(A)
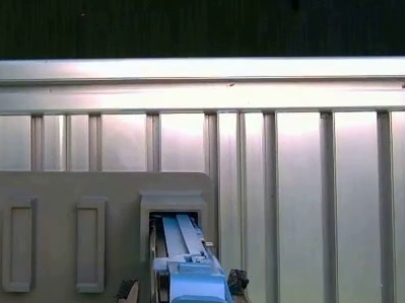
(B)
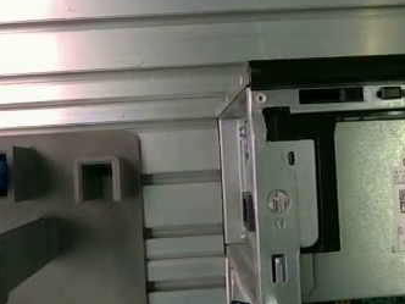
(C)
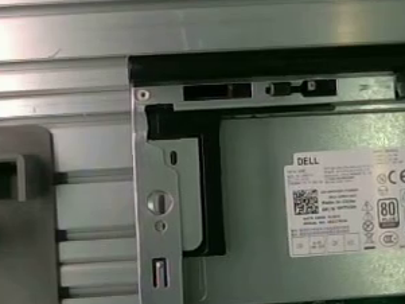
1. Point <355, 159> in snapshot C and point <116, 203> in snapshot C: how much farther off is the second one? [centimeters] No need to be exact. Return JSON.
{"value_cm": 15}
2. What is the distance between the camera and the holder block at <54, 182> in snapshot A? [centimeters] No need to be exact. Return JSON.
{"value_cm": 26}
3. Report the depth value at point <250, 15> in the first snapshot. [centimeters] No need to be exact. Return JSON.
{"value_cm": 111}
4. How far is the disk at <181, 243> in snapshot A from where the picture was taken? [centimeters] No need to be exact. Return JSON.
{"value_cm": 18}
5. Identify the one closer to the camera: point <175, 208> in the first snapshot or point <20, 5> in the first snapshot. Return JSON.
{"value": "point <175, 208> in the first snapshot"}
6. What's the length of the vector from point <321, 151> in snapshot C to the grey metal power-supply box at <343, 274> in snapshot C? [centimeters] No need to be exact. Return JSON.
{"value_cm": 5}
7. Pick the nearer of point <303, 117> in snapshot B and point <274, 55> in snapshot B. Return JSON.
{"value": "point <303, 117> in snapshot B"}
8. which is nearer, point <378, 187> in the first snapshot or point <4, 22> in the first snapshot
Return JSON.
{"value": "point <378, 187> in the first snapshot"}
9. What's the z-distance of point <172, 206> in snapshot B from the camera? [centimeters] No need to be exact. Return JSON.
{"value_cm": 36}
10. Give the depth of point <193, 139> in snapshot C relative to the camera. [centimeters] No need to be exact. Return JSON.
{"value_cm": 21}
